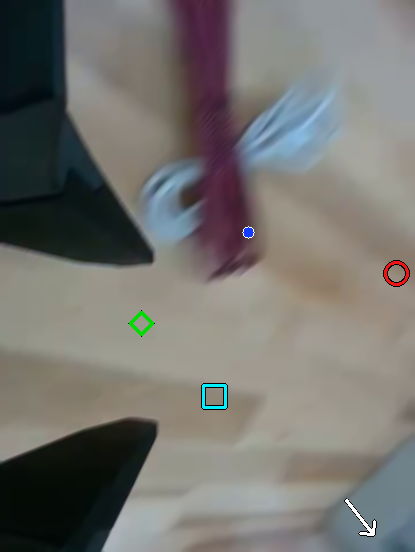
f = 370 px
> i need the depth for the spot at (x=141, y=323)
222 millimeters
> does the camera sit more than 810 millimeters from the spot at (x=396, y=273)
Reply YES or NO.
NO
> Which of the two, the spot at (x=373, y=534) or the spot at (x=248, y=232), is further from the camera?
the spot at (x=373, y=534)
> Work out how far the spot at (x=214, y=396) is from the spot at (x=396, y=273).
198 millimeters
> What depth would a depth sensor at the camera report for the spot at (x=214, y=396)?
272 millimeters
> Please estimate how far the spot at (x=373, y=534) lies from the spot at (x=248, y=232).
385 millimeters
